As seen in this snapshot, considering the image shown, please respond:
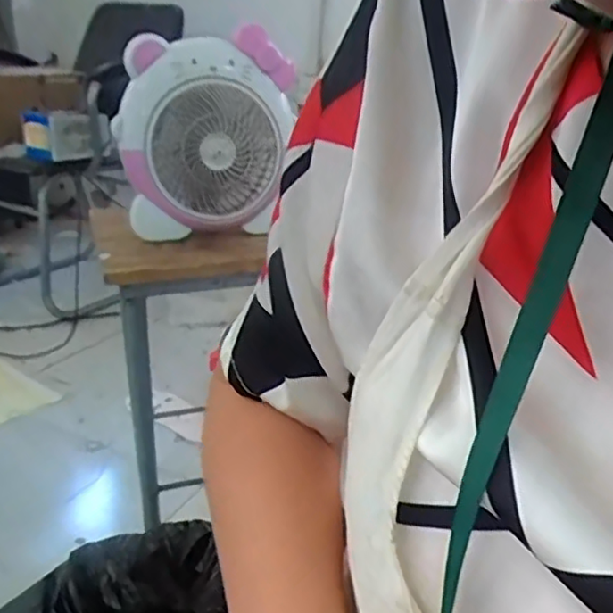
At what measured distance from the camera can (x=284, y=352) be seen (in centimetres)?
33.5

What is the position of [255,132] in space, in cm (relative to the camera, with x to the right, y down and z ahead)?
(-7.3, -25.0, 94.4)

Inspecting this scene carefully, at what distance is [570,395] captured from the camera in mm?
199

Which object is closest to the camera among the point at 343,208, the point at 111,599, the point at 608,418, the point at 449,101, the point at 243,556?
the point at 608,418

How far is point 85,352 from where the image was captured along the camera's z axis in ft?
5.553

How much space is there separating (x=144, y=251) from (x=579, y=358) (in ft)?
2.548

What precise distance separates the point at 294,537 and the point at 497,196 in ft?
0.662

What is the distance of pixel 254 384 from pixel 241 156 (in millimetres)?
648

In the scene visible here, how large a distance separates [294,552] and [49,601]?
57.0 centimetres

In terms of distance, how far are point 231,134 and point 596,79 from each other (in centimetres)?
77.5

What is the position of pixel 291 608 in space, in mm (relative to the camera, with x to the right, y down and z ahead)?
(-7, 130, 272)

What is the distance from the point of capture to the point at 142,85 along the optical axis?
0.917 m

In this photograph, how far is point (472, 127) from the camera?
0.216 meters

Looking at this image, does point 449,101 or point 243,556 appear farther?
point 243,556

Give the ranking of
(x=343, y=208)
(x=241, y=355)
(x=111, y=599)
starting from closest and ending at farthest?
(x=343, y=208) → (x=241, y=355) → (x=111, y=599)

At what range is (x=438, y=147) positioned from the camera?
236mm

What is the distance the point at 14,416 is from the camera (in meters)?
1.406

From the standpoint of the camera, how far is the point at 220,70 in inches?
35.79

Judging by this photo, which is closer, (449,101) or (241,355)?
(449,101)

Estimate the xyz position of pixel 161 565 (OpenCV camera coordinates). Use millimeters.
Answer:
(-177, 315, 777)

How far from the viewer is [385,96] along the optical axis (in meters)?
0.243

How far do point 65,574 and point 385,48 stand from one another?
0.753 m

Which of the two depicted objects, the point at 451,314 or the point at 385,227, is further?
the point at 385,227
